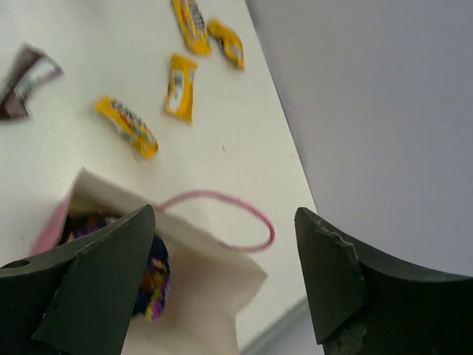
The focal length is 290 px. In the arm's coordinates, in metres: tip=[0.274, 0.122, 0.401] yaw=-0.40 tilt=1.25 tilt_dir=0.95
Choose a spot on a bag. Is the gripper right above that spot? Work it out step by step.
Bag: pixel (216, 280)
Spot straight below the gripper: (101, 250)
Error right in the image ≈ 0.098 m
Error up in the image ≈ -0.039 m
Image right, in the arm's axes = (cos(yaw), sin(yaw)) = (cos(-0.40), sin(-0.40)) = (0.921, -0.389)
Image up, in the arm's axes = (-sin(yaw), cos(yaw)) = (0.389, 0.921)
Move = error right × image right + error up × image up = 0.098 × (0.921, -0.389) + (-0.039) × (0.389, 0.921) = (0.075, -0.074) m
Target = tip + move = (0.274, 0.122) + (0.075, -0.074) = (0.349, 0.048) m
Distance to move = √(0.075² + (-0.074)²) = 0.105 m
Lined up (within 0.02 m)? 0.105 ≥ 0.02, so no
